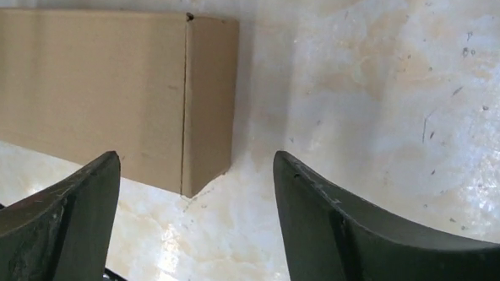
> What side-to-side motion aligns the claw with the box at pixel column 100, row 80?
A. 55 millimeters left
B. 55 millimeters right
A.
